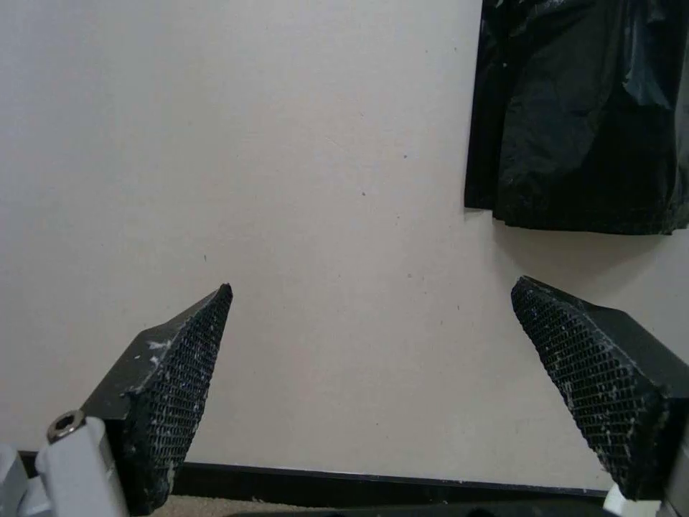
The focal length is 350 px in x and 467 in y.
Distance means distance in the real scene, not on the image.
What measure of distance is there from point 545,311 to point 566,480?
1.971 ft

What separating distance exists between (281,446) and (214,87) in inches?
18.40

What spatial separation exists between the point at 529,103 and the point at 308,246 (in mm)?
344

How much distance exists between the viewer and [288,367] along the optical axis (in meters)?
0.60

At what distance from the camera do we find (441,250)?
0.53 m

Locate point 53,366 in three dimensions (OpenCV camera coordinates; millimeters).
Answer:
(-553, 149, 658)

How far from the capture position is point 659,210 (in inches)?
15.80

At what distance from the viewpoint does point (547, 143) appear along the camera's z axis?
0.43 m

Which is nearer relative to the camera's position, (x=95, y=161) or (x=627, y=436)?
(x=627, y=436)

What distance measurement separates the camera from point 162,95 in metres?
0.54

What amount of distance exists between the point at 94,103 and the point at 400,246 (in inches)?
20.49

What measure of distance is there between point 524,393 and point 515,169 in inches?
10.68

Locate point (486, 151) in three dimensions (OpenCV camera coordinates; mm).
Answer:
(204, -118, 492)

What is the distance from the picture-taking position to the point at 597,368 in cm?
9.4

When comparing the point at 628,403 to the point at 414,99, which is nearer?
the point at 628,403

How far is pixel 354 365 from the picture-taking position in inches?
22.92

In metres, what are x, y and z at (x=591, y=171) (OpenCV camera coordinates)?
(0.294, -0.081, 0.410)

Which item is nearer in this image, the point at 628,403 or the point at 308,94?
the point at 628,403

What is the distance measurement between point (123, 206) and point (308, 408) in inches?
15.95

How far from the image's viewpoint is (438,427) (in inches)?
22.91

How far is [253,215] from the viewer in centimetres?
55.8
